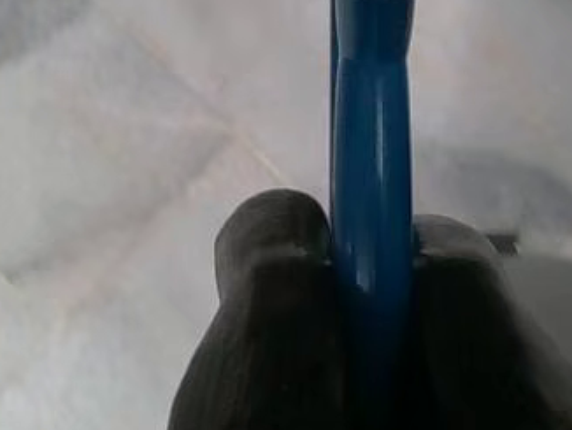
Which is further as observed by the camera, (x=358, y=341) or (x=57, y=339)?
(x=57, y=339)

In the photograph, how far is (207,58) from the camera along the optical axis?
2.096 ft

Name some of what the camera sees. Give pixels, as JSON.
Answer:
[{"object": "blue hanger", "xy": [371, 141]}]

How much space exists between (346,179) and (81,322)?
2.057ft

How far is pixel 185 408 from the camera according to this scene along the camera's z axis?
0.223 feet

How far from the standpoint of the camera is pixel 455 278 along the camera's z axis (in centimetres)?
7.6

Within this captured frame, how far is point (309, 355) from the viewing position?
6.6 centimetres

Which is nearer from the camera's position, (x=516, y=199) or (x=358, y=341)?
(x=358, y=341)

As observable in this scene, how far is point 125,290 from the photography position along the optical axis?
65.9 centimetres

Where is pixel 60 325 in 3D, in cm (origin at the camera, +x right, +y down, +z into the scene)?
(-20.7, 10.1, 66.5)

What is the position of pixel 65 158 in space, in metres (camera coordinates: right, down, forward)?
(-0.202, -0.052, 0.654)

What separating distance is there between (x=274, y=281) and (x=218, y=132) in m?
0.576

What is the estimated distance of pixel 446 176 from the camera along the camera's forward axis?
2.060 ft

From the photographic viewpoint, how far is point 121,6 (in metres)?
0.642

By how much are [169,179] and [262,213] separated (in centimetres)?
56.0

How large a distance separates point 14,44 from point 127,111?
124 mm

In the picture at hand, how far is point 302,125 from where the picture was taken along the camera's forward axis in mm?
636

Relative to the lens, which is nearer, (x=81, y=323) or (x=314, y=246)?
(x=314, y=246)
